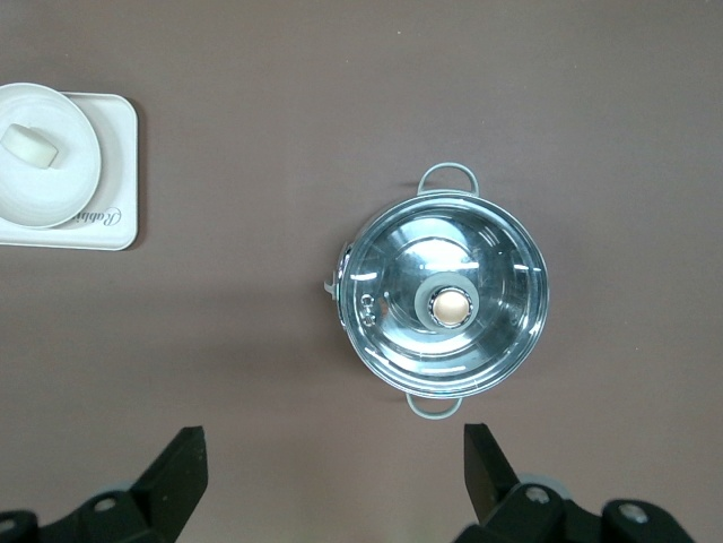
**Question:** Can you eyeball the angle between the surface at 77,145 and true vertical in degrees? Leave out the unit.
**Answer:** 89

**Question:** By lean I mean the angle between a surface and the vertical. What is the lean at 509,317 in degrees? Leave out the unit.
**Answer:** 32

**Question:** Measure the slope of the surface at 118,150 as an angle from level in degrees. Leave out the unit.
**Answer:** 1

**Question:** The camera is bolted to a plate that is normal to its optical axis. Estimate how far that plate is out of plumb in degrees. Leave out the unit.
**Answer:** 84

